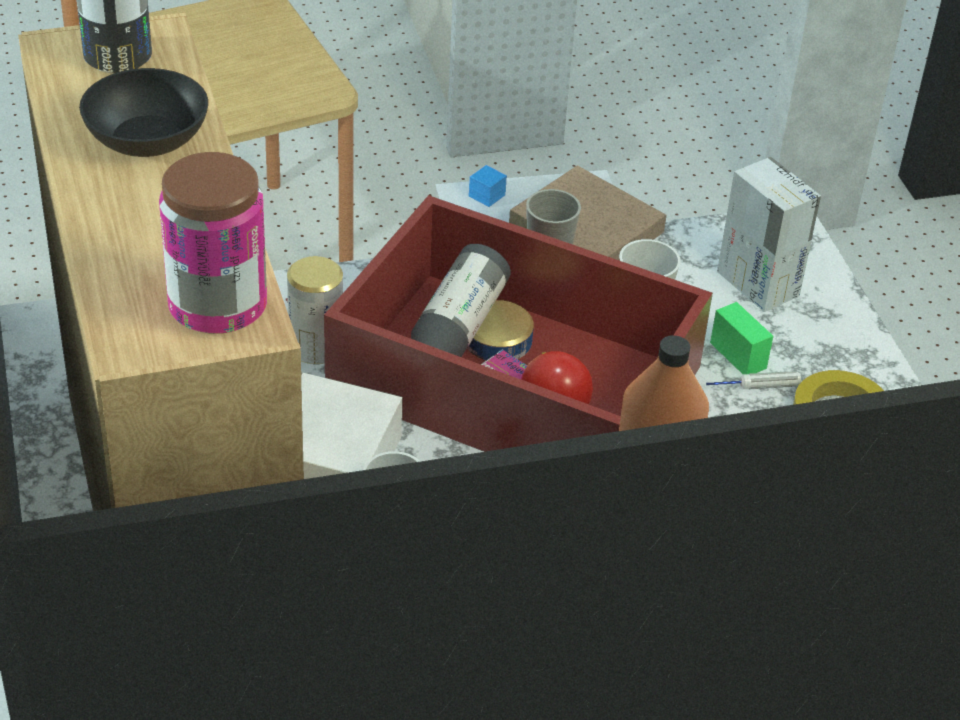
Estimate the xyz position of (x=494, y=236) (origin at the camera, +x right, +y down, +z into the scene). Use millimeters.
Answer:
(18, -152, 2296)

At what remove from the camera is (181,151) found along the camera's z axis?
1731 millimetres

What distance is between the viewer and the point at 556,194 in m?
2.353

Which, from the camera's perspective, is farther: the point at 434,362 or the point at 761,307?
the point at 761,307

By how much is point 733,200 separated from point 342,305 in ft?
1.731

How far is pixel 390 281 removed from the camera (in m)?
2.268

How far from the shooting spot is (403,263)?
2.288m

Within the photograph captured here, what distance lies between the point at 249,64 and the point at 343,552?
1.919m

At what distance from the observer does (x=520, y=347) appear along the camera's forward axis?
2.262 metres

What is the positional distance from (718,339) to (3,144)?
2115 millimetres

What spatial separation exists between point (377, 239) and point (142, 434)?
2215 mm

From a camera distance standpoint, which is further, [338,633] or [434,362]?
[434,362]

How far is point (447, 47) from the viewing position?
13.187 ft

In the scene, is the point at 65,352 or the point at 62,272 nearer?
the point at 62,272

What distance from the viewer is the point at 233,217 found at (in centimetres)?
147.2

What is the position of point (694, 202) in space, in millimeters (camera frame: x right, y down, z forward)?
(446, -328, 3882)

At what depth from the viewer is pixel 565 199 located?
7.718ft
